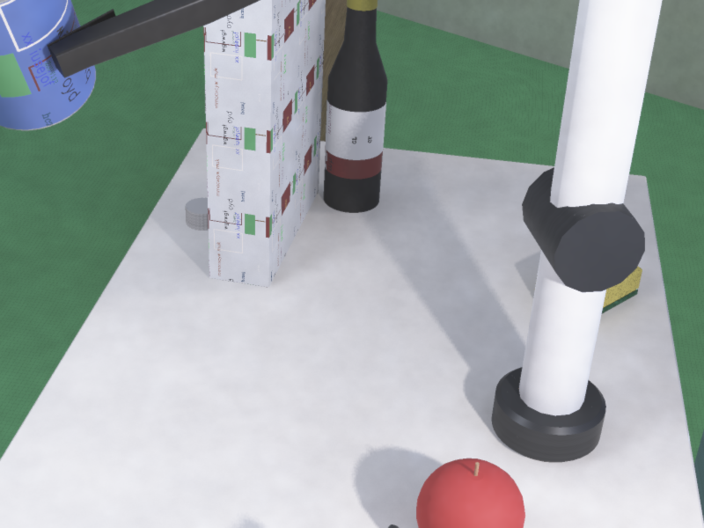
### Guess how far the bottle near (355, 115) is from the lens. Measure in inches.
In this image, the depth of the bottle near (355, 115) is roughly 44.0 inches.

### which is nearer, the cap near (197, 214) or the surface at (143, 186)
Between the cap near (197, 214) and the surface at (143, 186), the lens is nearest to the cap near (197, 214).

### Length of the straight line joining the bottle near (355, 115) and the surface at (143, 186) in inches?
As the crow flies, the bottle near (355, 115) to the surface at (143, 186) is 66.2 inches.

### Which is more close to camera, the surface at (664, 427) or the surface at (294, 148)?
Looking at the surface at (664, 427) and the surface at (294, 148), what sits nearer the lens is the surface at (664, 427).

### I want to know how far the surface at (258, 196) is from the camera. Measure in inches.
The surface at (258, 196) sits 39.4 inches from the camera.

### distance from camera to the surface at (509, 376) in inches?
Relative to the camera, the surface at (509, 376) sits at a depth of 35.2 inches.

